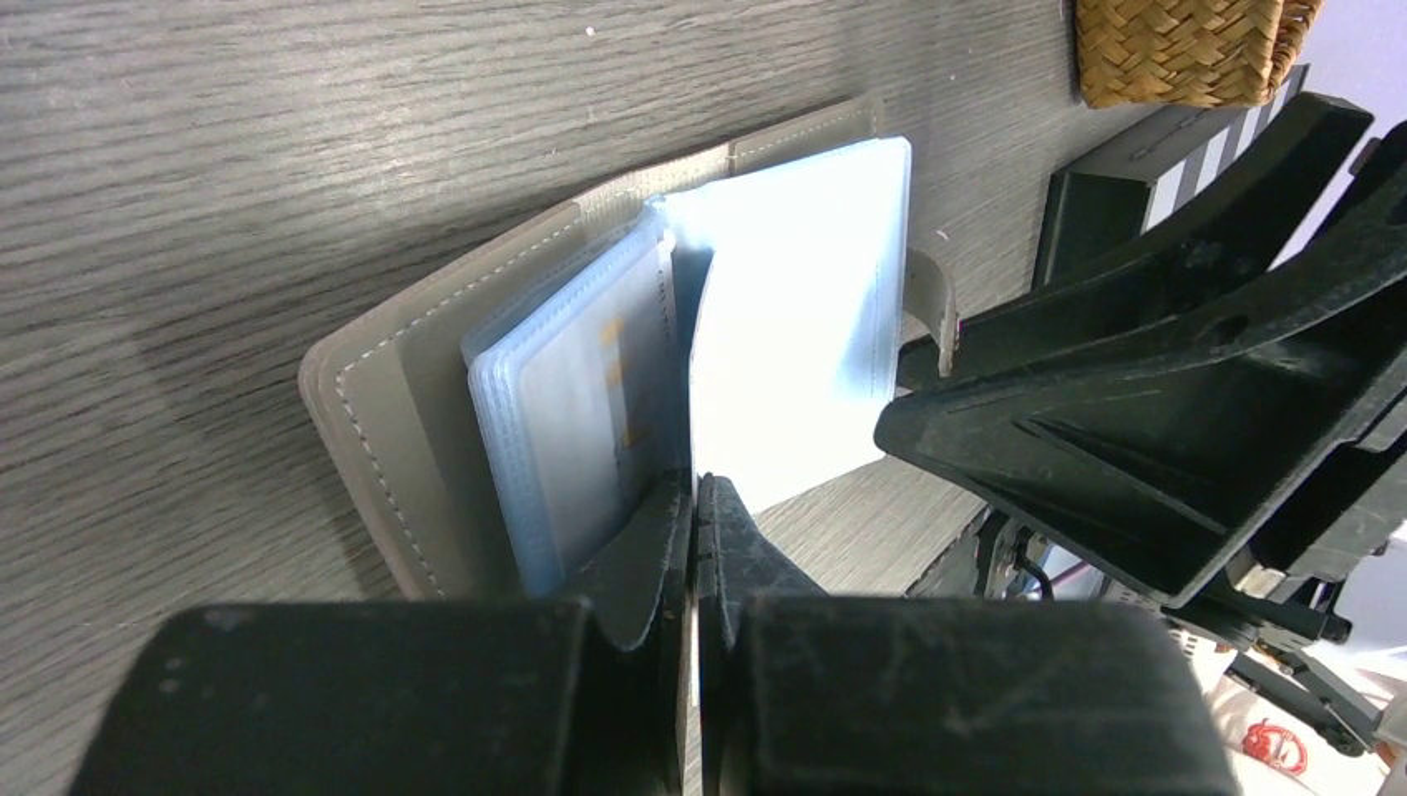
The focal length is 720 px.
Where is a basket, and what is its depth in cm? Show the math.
Position in the image: (1203, 53)
Opposite edges: (1079, 53), (1298, 53)
Size in the image = 1298 - 1079 = 219 px
Real size ≈ 7.6 cm
Distance from the camera = focal length · real size / size in the image = 720 · 7.6 / 219 = 25.0 cm
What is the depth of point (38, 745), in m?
0.098
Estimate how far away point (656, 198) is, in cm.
14.3
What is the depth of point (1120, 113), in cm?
33.9
